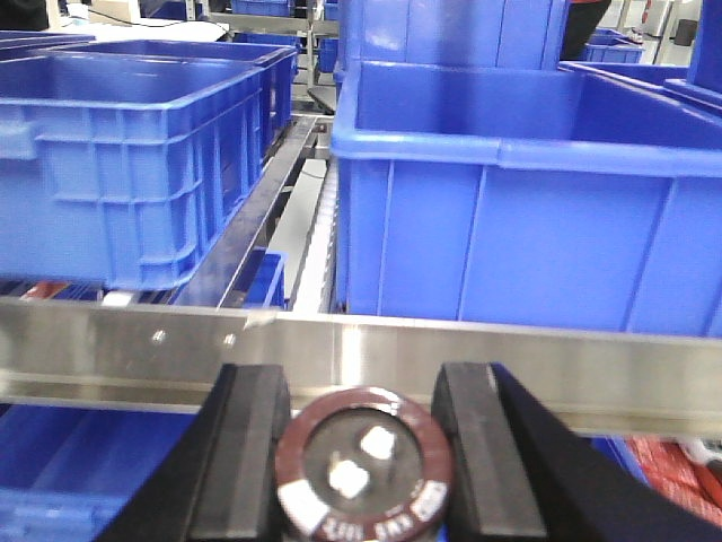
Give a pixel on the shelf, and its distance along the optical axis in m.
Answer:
(475,339), 0.458 m

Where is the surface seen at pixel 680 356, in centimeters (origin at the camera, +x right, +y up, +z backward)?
(27.1, -8.8, -47.6)

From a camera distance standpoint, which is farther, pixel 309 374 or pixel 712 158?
pixel 309 374

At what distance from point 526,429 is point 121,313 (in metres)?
0.41

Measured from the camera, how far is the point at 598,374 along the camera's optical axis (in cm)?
48.0

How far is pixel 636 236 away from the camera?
1.356ft

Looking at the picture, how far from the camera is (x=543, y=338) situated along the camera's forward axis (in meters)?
0.47

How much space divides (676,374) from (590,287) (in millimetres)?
129

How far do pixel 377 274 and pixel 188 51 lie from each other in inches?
41.30

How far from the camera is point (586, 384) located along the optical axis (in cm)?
48.1

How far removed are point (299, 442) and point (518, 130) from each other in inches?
31.20

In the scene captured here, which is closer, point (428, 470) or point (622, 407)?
point (428, 470)

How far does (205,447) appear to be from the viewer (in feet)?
0.27

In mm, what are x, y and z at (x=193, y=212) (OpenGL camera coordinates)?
(-150, 35, -505)

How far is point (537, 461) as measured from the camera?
3.15 inches

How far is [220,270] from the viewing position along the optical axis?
53.2cm

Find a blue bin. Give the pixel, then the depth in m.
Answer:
(530, 226), 0.412 m

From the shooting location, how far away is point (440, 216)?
0.41m

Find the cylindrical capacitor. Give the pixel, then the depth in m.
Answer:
(363, 466), 0.085 m
